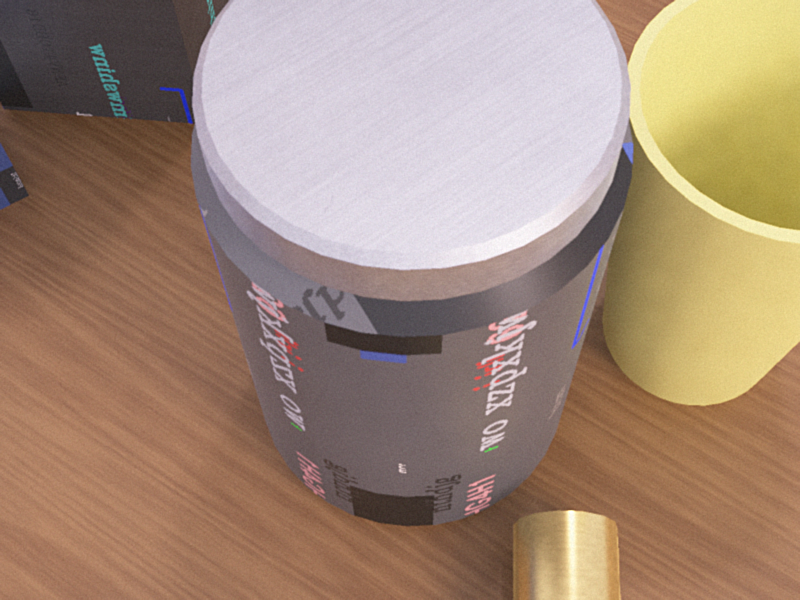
distance camera the jar at (412, 231)
In cm, please. No need to be exact. Digits only.
=> 19
How much distance separates the camera from pixel (543, 233), in cm? No need to be exact. Digits only.
=> 19
Work out how far pixel (211, 360) is from the camera's viewpoint. In cm, please. No need to be exact. Digits only.
=> 33
What's the distance between the jar at (412, 231) and pixel (54, 96), in cm? No need to be exact. Digits only.
=> 22
At what distance from the camera does pixel (444, 310) appear, in cm? No need to be exact. Digits only.
=> 20
